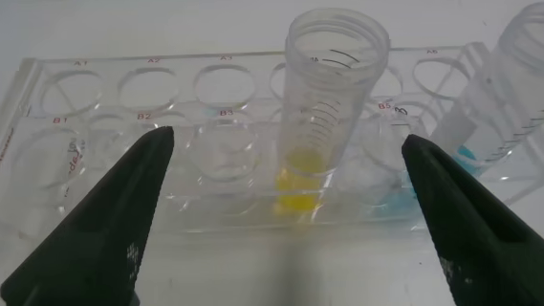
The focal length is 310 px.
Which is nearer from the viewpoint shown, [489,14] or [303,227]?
[303,227]

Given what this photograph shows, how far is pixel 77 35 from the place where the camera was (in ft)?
0.882

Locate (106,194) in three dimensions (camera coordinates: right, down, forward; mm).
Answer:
(-45, 11, 82)

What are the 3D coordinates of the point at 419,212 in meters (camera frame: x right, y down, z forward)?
(0.091, 0.037, 0.193)

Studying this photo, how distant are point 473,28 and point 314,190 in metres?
0.268

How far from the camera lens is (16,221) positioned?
17.7 centimetres

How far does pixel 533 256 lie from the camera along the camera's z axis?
7.2cm

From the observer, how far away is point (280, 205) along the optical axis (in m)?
0.184

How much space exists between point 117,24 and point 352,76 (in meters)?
0.265

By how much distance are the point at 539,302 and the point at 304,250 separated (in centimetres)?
12.4

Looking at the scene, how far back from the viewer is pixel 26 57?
250 mm

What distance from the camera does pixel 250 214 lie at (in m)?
0.186

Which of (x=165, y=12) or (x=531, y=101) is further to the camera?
(x=165, y=12)

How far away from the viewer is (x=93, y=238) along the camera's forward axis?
7.1cm

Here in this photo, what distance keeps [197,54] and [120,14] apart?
0.095 meters

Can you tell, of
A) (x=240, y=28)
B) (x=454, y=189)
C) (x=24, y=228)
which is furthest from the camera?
(x=240, y=28)

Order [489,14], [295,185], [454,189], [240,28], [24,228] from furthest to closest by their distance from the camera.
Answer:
[489,14] → [240,28] → [24,228] → [295,185] → [454,189]

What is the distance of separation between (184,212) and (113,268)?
0.112 metres

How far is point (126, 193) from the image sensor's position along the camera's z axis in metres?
0.083

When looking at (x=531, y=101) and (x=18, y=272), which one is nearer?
(x=18, y=272)

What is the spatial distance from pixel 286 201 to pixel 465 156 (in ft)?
0.276

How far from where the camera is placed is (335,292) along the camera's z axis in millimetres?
167

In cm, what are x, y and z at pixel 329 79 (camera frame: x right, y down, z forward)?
(1.8, -2.3, 9.8)
